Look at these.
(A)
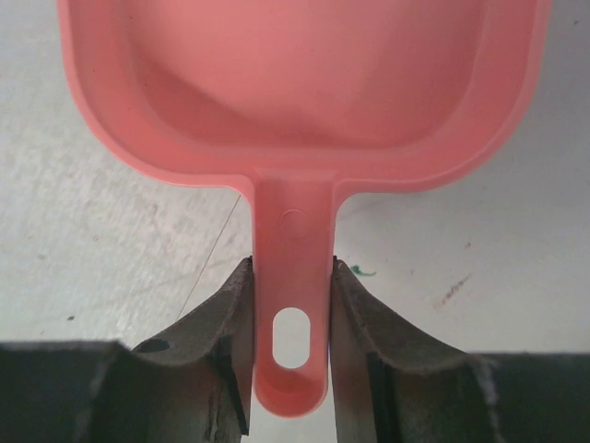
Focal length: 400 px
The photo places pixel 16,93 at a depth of 17.5 cm.
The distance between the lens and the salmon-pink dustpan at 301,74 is 14.6 cm.
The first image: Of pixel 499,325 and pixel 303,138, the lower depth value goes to pixel 303,138.
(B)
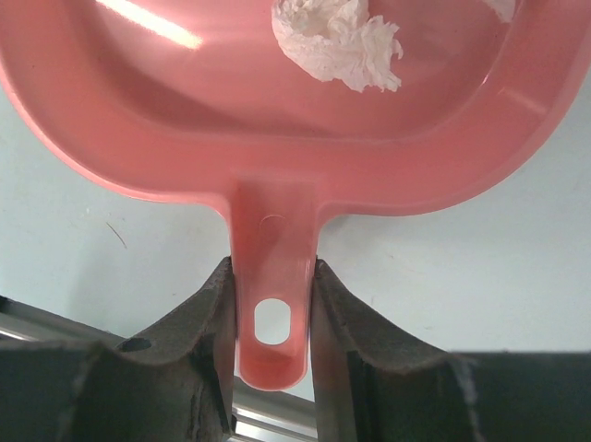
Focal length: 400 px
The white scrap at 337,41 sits 11.3 cm from the camera.
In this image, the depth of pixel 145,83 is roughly 12.4 cm.
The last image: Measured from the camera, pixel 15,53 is 9.5 cm away.
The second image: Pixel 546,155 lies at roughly 13.6 cm from the camera.
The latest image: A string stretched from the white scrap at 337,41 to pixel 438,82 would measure 3.4 cm.
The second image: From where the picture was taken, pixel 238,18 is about 11.5 cm away.
